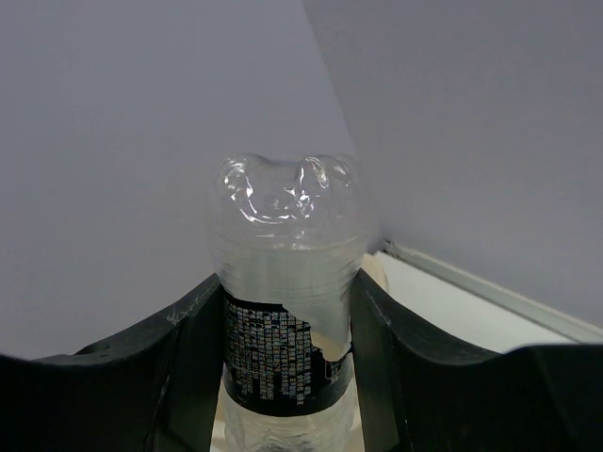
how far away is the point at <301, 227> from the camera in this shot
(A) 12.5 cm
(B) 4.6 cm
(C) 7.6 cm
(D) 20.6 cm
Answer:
A
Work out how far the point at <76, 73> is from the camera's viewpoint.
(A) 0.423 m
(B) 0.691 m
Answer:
A
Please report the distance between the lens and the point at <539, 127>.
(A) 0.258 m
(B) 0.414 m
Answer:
B
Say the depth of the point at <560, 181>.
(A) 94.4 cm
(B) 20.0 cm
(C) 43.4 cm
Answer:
C
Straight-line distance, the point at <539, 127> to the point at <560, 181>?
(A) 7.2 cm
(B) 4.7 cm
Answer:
A
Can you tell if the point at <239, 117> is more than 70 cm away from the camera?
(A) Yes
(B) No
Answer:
B
